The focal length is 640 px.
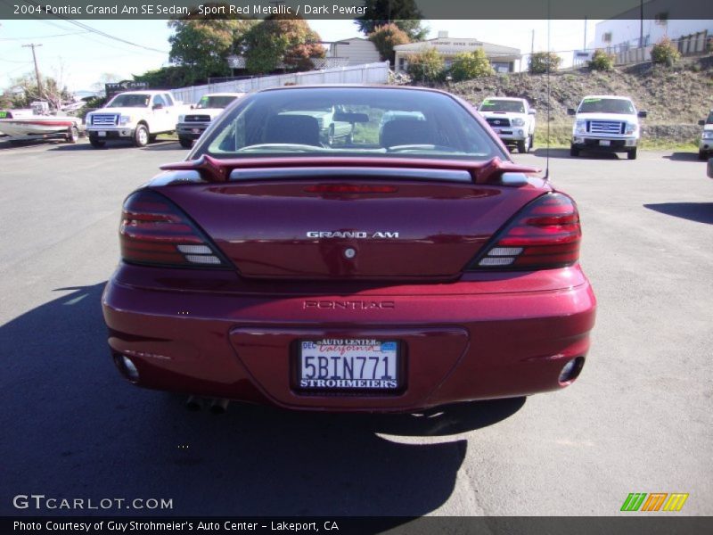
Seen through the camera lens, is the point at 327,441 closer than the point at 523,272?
No

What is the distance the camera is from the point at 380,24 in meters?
62.4

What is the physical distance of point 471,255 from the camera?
2.48m

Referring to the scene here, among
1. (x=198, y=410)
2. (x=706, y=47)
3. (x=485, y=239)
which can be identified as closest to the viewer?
(x=485, y=239)

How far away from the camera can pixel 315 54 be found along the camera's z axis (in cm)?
4678

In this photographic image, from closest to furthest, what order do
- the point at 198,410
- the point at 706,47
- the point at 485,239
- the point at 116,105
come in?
the point at 485,239, the point at 198,410, the point at 116,105, the point at 706,47

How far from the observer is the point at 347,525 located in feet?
7.89

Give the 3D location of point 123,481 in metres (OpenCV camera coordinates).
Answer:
(-0.96, 0.88, 2.64)

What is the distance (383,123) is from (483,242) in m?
1.32

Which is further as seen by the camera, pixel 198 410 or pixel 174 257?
pixel 198 410

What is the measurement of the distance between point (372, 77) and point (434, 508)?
37.2 meters

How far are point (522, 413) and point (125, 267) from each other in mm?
2061

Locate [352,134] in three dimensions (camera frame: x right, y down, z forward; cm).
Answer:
(-2, -78, 374)

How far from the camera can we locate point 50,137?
22.6 metres

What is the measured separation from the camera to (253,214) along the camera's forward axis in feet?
7.98

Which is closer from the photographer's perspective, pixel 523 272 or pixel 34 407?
pixel 523 272

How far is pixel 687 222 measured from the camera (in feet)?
27.1

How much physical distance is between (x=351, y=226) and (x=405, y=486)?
3.64 feet

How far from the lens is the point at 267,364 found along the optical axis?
94.5 inches

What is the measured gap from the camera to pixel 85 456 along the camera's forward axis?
281 cm

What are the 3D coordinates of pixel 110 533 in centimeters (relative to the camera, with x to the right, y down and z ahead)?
(-91, 98, 237)

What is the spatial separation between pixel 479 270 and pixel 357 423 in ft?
3.70

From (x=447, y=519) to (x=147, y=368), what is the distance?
1.31 meters
